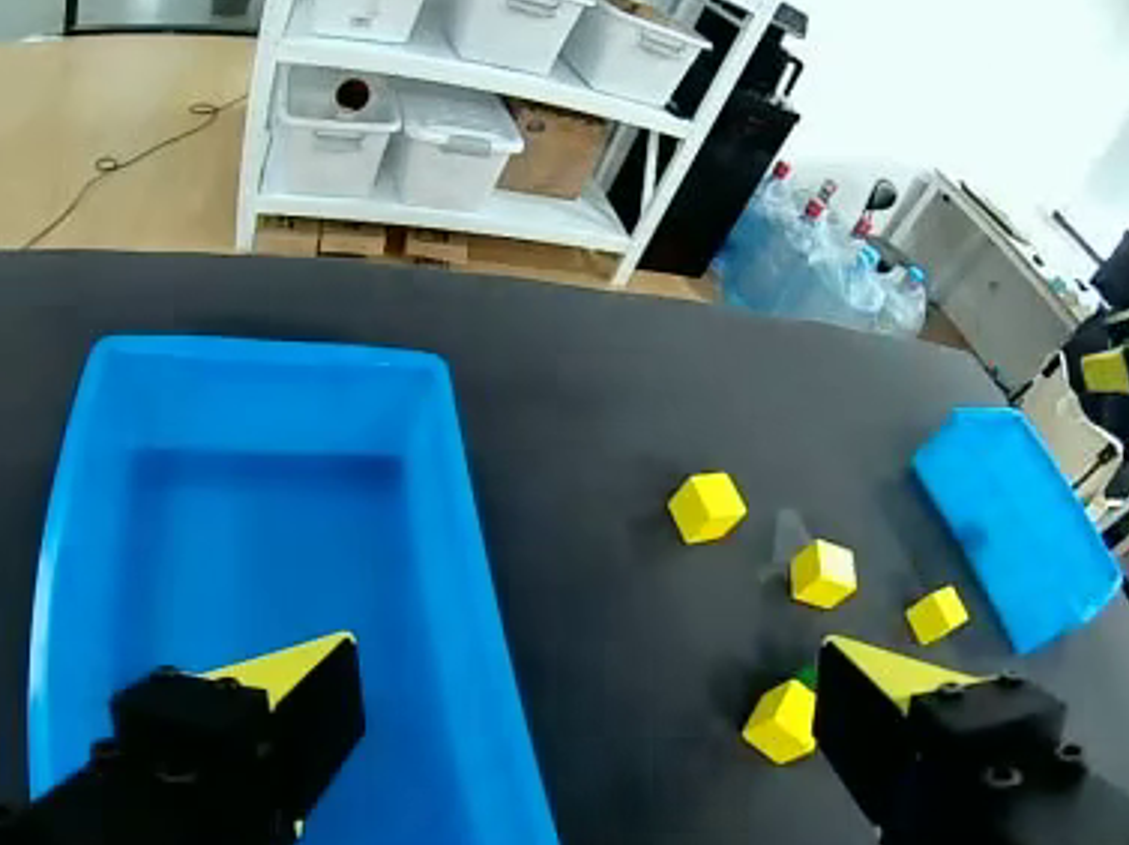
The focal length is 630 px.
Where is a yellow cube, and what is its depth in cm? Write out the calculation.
Location: (708, 507)
Endpoints: (675, 522), (739, 490)
Apparent size = sqrt((739 - 675)**2 + (522 - 490)**2) = 72 px
Actual size ~ 4.3 cm
Distance = focal length * actual size / apparent size = 630 * 4.3 / 72 = 37.6 cm
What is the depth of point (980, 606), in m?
0.45
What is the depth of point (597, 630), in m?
0.31
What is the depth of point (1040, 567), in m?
0.41
